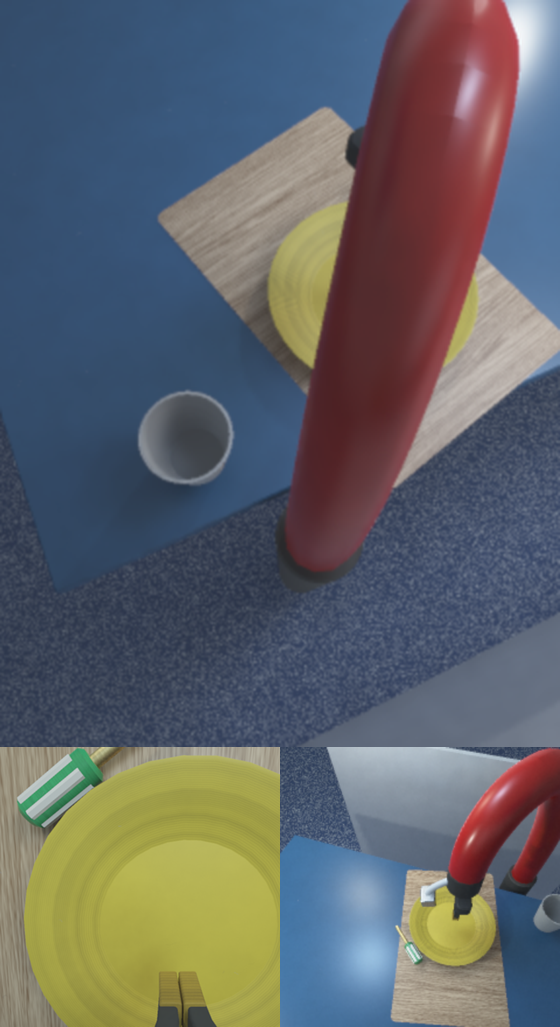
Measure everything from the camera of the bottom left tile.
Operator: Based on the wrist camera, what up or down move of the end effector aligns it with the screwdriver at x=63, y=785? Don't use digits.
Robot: up by one hundred six millimetres
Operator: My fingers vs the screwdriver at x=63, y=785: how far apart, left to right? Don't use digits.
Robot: left by seventy millimetres
